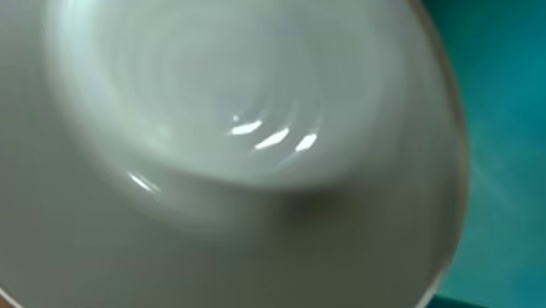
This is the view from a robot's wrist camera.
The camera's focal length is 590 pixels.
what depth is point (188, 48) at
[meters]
About 0.149 m from the camera.

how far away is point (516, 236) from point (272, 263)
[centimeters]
Best guess: 6.3 cm.

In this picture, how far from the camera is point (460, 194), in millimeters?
97 mm or so.

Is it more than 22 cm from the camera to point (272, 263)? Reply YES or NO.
NO

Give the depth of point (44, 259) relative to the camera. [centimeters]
Point (44, 259) sits about 14.8 cm away.

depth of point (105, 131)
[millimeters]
It's 165 mm away.

